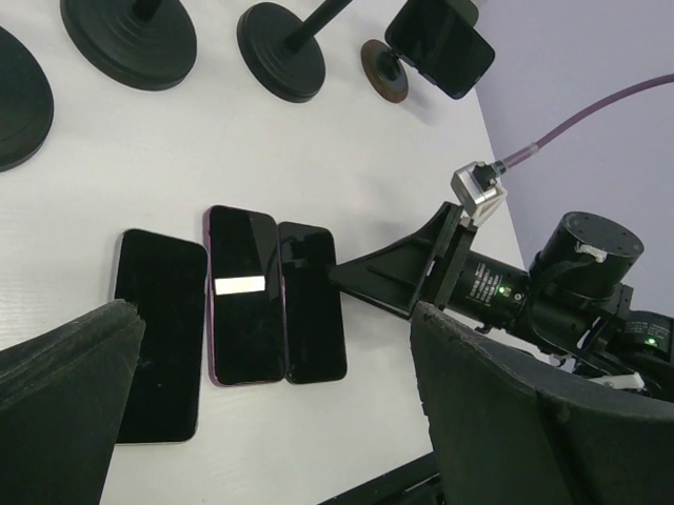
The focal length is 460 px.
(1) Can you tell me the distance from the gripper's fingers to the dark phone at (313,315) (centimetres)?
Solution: roughly 27.3 centimetres
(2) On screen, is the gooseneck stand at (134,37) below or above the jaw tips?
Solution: above
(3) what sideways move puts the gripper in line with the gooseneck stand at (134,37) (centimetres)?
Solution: 12.1 centimetres left
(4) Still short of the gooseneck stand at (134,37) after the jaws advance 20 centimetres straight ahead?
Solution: yes
